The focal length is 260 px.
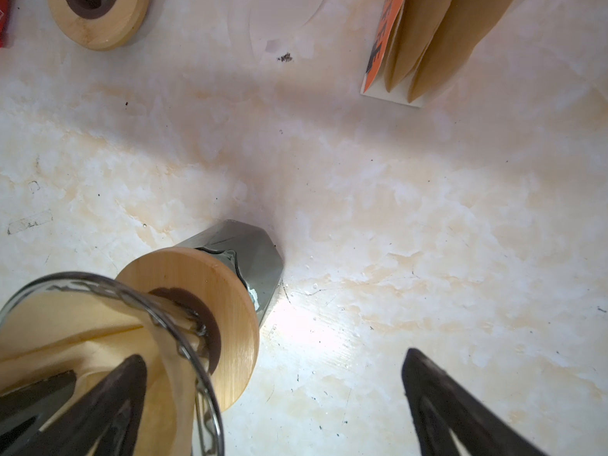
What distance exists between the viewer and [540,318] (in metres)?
0.242

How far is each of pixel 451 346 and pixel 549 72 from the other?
0.217m

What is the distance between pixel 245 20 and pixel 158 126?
0.123 metres

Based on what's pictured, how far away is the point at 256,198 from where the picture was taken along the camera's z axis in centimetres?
24.3

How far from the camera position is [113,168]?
0.249m

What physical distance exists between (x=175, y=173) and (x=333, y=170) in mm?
154

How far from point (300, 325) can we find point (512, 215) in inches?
7.85

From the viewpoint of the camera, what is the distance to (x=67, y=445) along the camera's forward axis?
5.6 centimetres

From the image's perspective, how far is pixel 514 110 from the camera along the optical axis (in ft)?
0.725

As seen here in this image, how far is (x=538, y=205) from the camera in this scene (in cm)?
23.0

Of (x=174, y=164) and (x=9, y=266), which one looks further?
(x=9, y=266)

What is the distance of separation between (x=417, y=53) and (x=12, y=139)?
410 millimetres

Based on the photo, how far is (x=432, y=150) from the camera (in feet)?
0.750

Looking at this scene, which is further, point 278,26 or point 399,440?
point 399,440

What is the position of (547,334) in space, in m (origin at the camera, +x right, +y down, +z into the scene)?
(0.196, 0.081, 0.244)

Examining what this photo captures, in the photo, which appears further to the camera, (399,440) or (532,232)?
(399,440)

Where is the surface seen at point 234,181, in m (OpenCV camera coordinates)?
(-0.068, -0.042, 0.242)

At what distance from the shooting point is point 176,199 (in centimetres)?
24.9

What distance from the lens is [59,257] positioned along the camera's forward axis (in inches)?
10.53

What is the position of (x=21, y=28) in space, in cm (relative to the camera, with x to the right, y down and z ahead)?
(-30.2, -19.9, 23.4)

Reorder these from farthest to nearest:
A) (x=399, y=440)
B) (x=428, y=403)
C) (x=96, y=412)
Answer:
1. (x=399, y=440)
2. (x=428, y=403)
3. (x=96, y=412)

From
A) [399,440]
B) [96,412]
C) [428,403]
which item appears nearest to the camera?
[96,412]

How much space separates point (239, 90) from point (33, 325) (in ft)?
0.698
